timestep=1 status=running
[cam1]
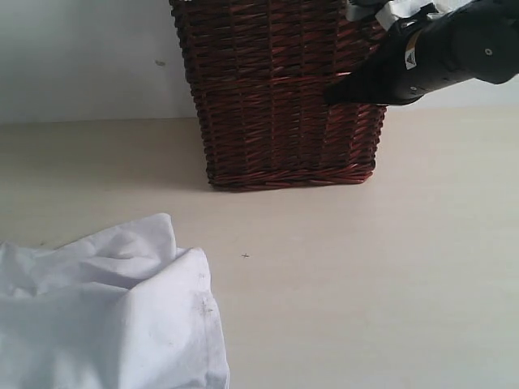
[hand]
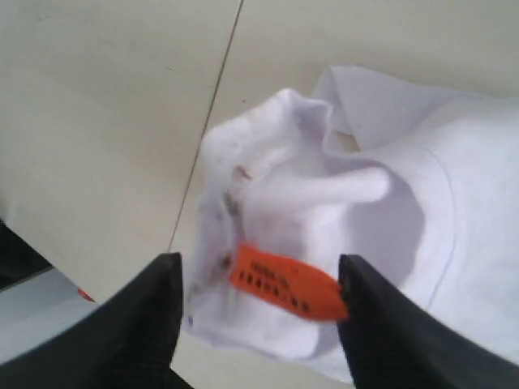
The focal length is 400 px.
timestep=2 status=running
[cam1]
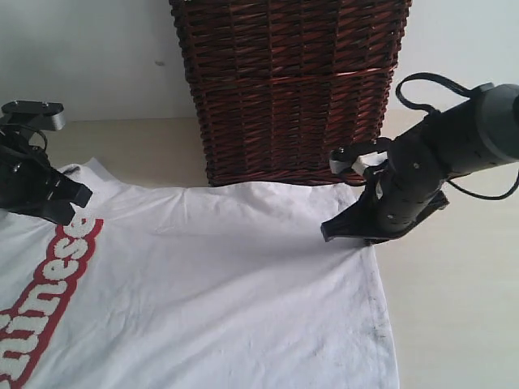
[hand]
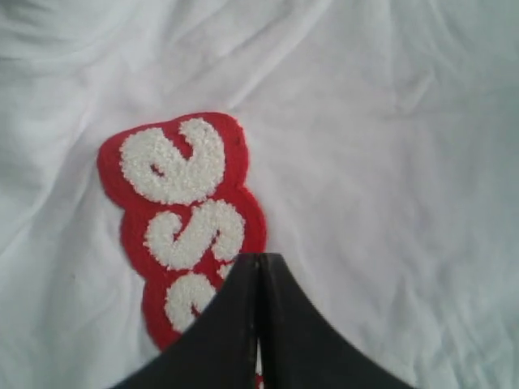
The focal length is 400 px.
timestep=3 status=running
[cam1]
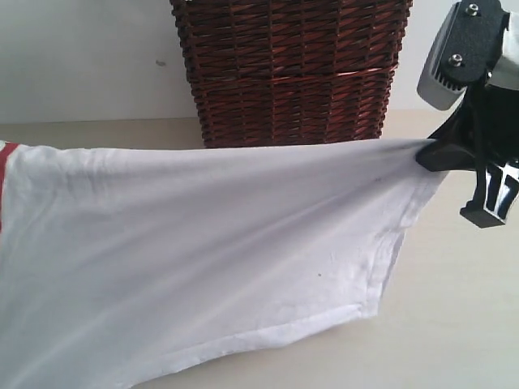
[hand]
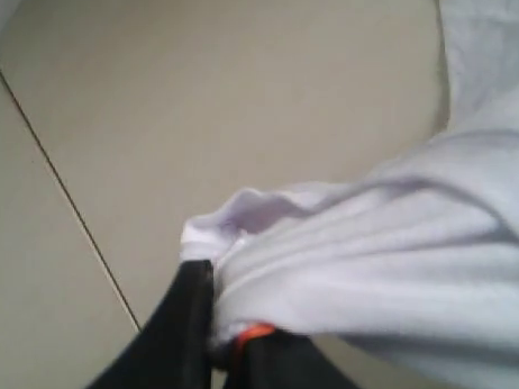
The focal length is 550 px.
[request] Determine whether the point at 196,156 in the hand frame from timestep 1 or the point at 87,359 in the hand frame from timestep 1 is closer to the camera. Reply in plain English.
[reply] The point at 87,359 in the hand frame from timestep 1 is closer to the camera.
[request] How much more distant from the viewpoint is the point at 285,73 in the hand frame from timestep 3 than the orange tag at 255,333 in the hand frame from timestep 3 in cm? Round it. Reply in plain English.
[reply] Around 34cm, I think.
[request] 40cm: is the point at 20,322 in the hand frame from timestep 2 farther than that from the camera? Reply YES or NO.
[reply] NO
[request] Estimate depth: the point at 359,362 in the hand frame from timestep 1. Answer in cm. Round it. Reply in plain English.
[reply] Its depth is about 10cm.
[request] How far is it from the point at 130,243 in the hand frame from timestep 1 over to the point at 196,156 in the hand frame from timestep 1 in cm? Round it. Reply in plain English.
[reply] Best guess: 14cm.
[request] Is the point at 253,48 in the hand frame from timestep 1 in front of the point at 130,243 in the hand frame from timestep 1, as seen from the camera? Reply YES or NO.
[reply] YES
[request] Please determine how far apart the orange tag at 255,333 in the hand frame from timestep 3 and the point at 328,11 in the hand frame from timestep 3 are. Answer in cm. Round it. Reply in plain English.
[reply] Roughly 37cm in a straight line.
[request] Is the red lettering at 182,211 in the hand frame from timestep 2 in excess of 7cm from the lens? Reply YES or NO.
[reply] YES
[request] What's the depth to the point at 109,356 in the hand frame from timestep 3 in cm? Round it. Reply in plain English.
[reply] 48cm or so.
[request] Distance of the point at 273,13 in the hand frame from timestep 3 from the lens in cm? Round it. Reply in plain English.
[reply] 44cm.
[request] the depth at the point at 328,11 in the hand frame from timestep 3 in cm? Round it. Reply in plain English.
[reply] It's 42cm away.
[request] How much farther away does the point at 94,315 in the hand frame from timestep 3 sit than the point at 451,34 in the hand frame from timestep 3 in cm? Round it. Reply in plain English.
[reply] Around 12cm, I think.
